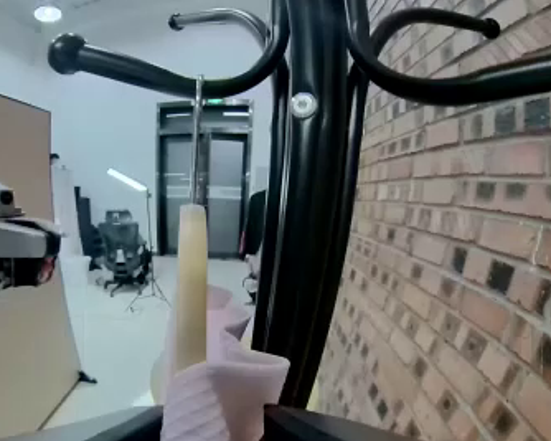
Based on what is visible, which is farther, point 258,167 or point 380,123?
point 258,167

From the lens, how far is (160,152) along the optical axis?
15.650ft

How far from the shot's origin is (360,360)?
2.393 feet

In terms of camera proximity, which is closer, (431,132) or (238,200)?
(431,132)

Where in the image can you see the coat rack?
(307, 109)

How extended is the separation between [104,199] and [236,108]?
10.841 ft

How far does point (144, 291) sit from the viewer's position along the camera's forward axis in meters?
3.278

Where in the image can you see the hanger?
[190,283]

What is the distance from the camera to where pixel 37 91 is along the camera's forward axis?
4.083m

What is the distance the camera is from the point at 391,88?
12.1 cm

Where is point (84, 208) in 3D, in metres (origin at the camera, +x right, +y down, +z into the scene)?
(-3.609, -0.398, 3.992)

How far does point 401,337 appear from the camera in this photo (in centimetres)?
56.2

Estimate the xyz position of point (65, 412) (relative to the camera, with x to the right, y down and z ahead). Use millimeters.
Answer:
(-1445, 1300, 999)

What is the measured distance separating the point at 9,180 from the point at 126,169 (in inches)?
169.11

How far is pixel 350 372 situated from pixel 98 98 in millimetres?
6321

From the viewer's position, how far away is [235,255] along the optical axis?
515.0 centimetres

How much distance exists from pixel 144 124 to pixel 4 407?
518.6cm

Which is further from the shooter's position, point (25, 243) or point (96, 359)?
point (96, 359)

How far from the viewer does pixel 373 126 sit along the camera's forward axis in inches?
35.30
